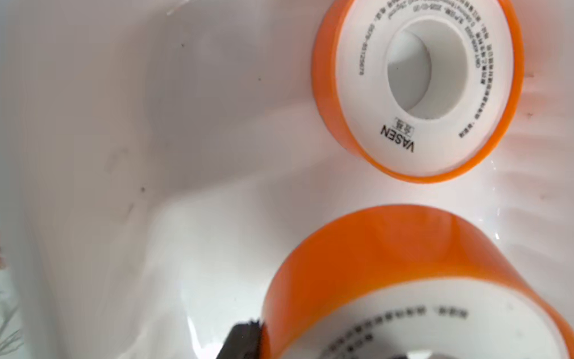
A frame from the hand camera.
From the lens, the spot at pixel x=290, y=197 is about 14.0 centimetres away.
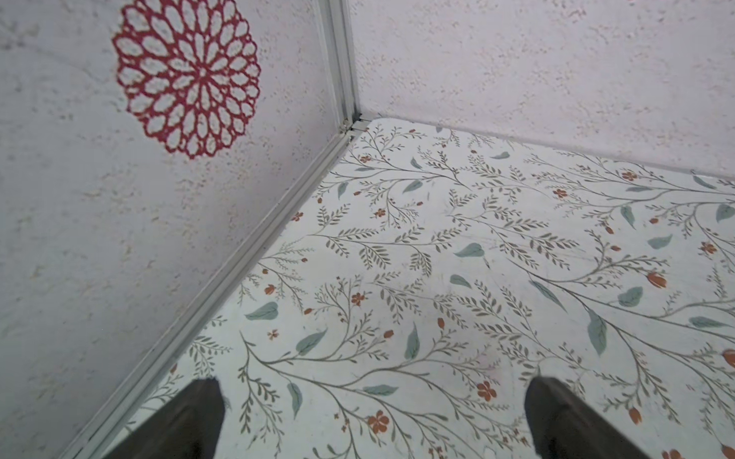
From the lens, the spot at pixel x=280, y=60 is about 45.2 centimetres away.
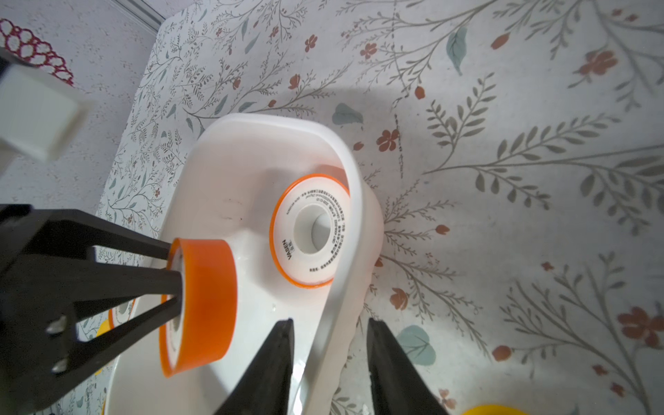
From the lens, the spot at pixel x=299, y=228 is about 16.7 centimetres away.
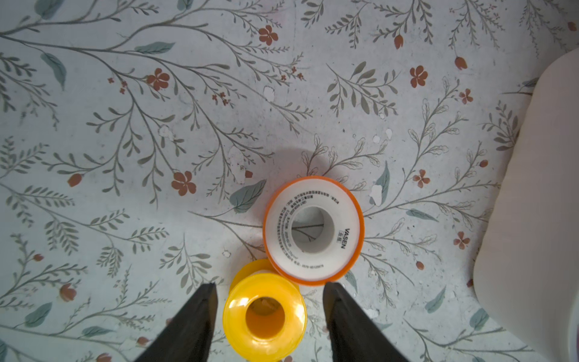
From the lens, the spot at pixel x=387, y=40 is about 16.2 centimetres away.
